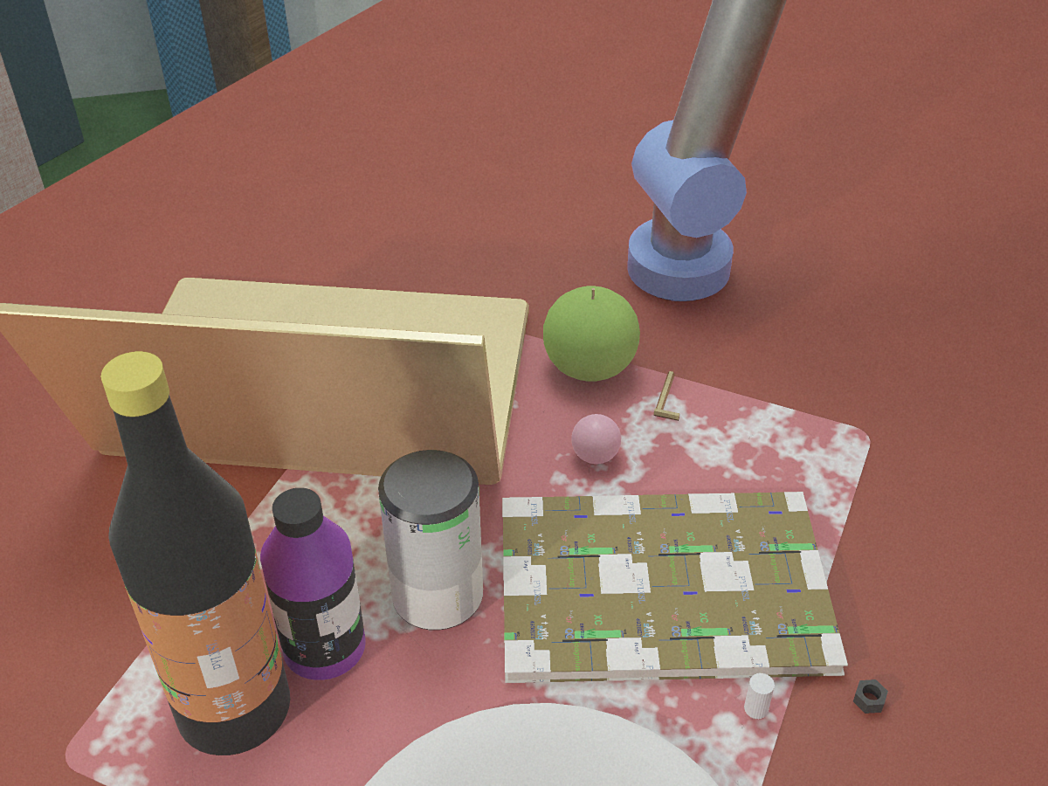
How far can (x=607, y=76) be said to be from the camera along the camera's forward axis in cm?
143.6

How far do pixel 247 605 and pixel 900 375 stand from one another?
61.3 cm

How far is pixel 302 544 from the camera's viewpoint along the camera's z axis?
0.74 m

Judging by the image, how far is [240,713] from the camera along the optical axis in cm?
75.3

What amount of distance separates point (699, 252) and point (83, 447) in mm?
565

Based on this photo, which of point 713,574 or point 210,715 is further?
point 713,574

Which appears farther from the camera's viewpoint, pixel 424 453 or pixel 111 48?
pixel 111 48

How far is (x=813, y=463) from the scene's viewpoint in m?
0.97

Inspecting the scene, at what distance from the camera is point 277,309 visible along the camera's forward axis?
1095 mm

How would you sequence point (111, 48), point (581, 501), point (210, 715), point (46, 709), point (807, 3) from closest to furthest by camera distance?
point (210, 715) < point (46, 709) < point (581, 501) < point (807, 3) < point (111, 48)

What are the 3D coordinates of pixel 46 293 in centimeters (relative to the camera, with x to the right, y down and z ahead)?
(-45.0, -9.3, 113.4)

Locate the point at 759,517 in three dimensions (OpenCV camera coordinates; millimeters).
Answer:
(178, 94, 910)

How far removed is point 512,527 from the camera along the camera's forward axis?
90.3 centimetres

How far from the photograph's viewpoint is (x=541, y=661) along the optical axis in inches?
32.13

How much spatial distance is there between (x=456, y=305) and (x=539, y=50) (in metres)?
0.52

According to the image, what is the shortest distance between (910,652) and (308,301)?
0.60 metres

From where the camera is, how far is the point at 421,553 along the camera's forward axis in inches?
31.04
